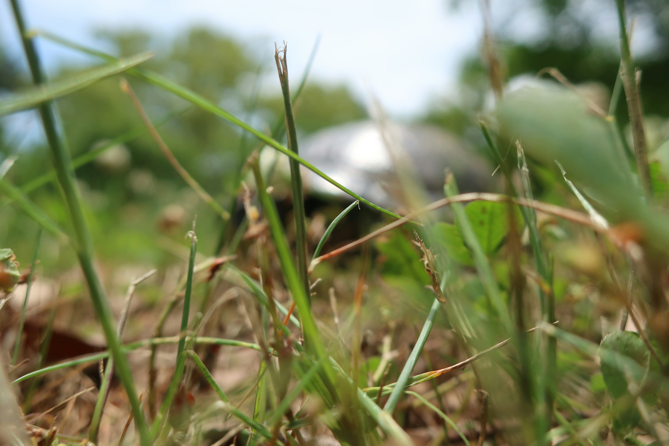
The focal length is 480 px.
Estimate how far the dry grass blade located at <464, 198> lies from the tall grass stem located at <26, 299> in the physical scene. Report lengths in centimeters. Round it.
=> 13 cm.
